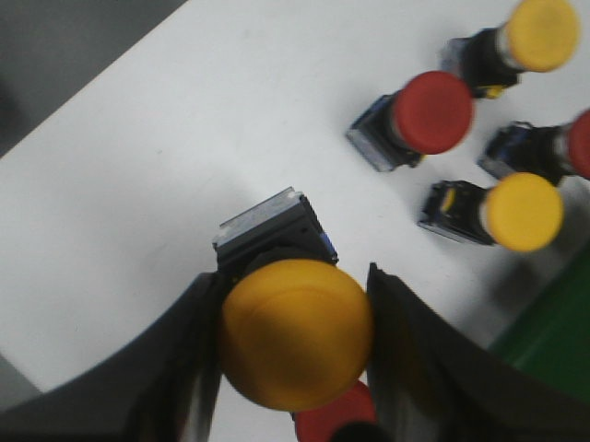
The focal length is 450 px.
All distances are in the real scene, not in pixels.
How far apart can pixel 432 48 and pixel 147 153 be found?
186 millimetres

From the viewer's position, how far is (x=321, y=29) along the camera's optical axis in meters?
0.275

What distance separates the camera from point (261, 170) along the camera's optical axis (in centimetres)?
26.8

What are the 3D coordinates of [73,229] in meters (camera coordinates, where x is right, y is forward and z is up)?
(-0.122, 0.249, -0.016)

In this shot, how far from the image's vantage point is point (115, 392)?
0.065 m

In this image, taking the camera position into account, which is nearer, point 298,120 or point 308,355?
point 308,355

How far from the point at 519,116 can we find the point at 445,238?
0.094 m

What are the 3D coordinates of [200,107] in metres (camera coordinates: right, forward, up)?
(-0.055, 0.262, 0.054)

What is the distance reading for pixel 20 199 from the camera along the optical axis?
244 mm

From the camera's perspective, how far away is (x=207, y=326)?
0.330ft

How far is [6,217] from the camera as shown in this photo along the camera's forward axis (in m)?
0.243

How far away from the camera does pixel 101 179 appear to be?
25.2 centimetres

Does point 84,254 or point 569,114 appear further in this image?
point 569,114

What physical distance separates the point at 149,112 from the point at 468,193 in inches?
7.22

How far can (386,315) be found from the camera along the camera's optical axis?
0.108m

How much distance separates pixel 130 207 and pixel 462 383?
0.221m

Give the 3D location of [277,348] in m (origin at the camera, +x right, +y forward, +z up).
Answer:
(-0.004, 0.105, -0.034)

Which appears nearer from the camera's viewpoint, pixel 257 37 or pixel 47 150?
pixel 47 150

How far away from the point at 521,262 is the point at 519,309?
3.0cm

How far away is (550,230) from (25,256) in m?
0.268

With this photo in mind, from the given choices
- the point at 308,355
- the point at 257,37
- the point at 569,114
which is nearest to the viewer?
the point at 308,355

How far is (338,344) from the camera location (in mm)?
107

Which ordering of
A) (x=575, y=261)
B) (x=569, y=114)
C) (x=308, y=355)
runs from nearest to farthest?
(x=308, y=355) < (x=575, y=261) < (x=569, y=114)
